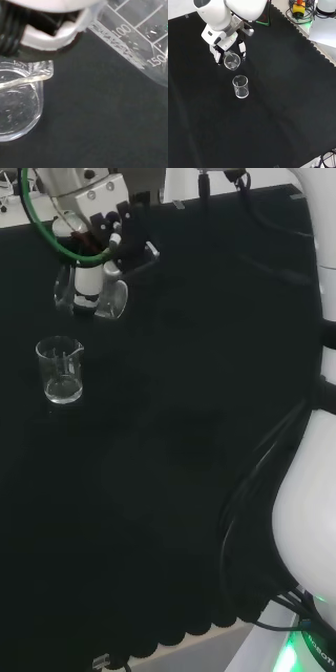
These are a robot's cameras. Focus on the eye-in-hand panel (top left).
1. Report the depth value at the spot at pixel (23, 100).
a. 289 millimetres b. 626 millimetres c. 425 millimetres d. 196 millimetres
a
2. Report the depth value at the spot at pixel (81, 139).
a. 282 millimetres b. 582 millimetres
a
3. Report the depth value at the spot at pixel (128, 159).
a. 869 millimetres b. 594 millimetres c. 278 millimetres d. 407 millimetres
c
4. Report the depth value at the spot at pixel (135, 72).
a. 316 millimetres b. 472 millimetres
a
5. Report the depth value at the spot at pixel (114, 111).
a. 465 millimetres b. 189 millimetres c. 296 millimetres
c
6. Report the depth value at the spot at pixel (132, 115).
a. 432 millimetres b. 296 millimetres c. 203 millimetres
b
